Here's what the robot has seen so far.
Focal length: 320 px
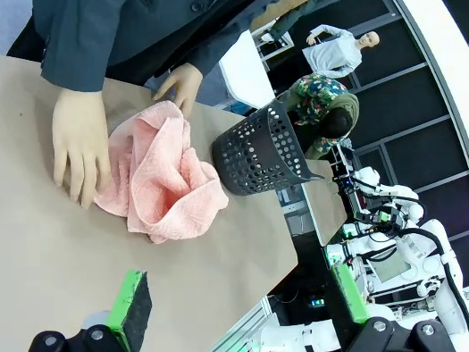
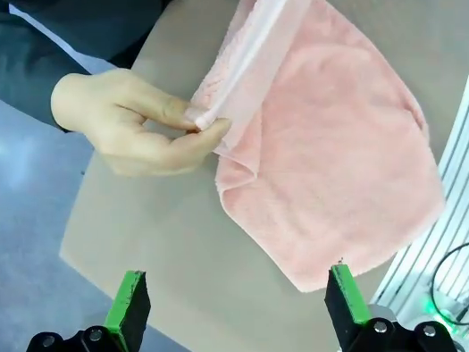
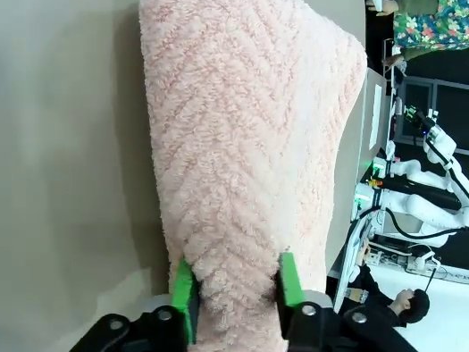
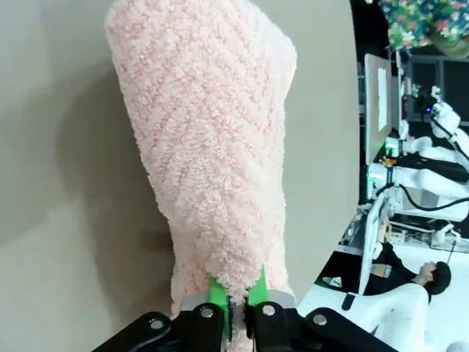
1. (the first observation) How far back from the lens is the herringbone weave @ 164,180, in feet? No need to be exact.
2
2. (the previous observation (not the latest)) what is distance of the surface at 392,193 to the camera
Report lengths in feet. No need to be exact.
5
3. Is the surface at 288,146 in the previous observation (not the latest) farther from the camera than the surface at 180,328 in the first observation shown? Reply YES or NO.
NO
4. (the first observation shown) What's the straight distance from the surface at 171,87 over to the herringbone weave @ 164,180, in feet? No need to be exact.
1
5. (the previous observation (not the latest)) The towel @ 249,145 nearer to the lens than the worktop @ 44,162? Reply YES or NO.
NO
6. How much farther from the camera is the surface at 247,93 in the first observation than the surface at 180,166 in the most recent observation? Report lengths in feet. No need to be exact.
4
